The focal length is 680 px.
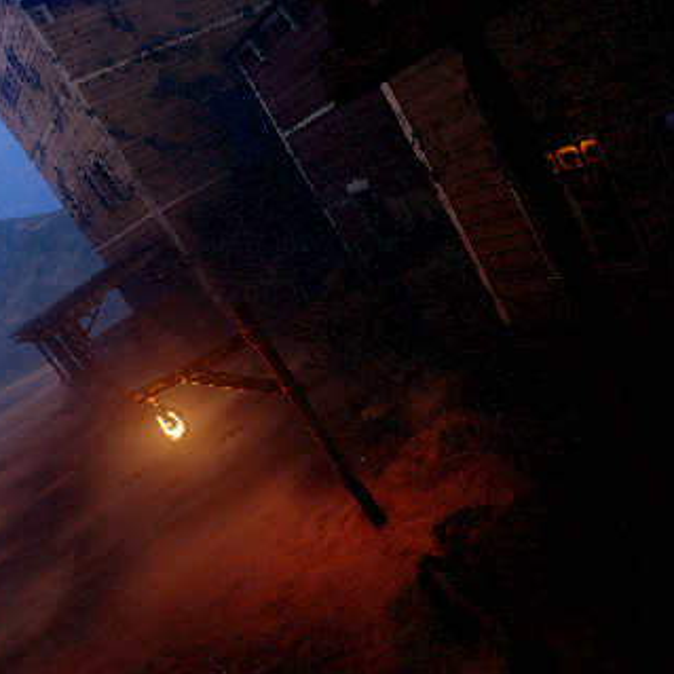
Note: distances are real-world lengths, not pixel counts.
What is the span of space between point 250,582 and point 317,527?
3.71 feet

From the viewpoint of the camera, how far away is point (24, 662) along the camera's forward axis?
11291 mm

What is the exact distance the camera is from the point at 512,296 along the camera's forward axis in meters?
8.74

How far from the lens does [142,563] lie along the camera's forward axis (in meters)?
12.2

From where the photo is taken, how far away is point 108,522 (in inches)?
588

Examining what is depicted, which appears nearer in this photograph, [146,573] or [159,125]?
[146,573]

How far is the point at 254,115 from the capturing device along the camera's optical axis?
1180 inches

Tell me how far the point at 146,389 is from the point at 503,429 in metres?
4.62

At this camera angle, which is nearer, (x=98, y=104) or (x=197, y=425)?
(x=197, y=425)

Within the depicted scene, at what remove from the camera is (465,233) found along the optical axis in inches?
342

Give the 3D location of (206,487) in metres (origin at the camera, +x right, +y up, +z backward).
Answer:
(-2.41, -2.90, -13.64)

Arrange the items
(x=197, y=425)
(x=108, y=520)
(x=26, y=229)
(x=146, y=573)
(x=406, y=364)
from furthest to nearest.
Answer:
(x=26, y=229)
(x=197, y=425)
(x=108, y=520)
(x=406, y=364)
(x=146, y=573)

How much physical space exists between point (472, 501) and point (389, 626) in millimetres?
1825

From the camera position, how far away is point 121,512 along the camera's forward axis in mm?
15097

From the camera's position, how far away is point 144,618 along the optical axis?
407 inches

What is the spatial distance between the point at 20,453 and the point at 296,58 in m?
19.8

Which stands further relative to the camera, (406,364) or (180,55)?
(180,55)

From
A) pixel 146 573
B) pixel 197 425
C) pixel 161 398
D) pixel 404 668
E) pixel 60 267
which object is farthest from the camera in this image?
pixel 60 267

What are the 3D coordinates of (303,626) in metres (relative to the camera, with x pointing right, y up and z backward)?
(-0.33, -3.33, -7.95)

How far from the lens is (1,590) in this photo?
14.9 meters

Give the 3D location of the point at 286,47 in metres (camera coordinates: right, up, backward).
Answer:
(-0.97, 6.12, -14.66)

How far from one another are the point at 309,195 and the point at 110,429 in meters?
9.80

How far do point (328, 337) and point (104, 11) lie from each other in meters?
12.5
